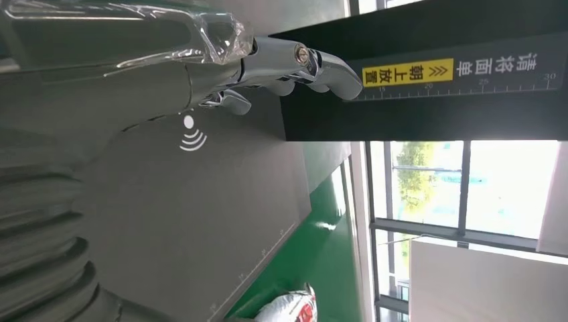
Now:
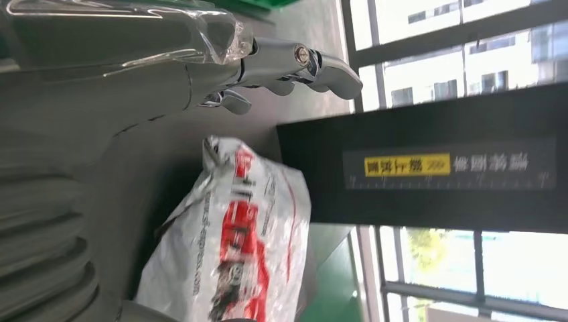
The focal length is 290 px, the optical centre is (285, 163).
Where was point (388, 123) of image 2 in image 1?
[387, 27]
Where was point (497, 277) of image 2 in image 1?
[478, 213]
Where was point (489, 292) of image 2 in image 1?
[469, 227]
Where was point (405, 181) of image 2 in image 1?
[404, 90]
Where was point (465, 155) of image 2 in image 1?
[469, 61]
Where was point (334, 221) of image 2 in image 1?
[329, 139]
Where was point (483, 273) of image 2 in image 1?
[466, 210]
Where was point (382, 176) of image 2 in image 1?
[381, 85]
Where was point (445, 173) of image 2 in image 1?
[446, 79]
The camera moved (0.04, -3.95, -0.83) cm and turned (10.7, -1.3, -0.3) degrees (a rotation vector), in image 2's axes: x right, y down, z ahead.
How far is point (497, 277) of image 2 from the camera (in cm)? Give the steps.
In image 1: (478, 213)
Lens distortion: small
Without the rotation = (478, 213) rotated by (-10.7, 1.3, 0.3) degrees = (498, 274)
Disparity in y = 274 - 277 = -3 px, too small to triangulate
Estimated depth ≈ 280.6 cm
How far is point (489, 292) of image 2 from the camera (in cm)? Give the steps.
In image 1: (469, 227)
Lens distortion: small
Without the rotation = (469, 227) rotated by (-10.7, 1.3, 0.3) degrees = (490, 290)
Disparity in y = 290 - 292 = -2 px, too small to triangulate
Estimated depth ≈ 286.3 cm
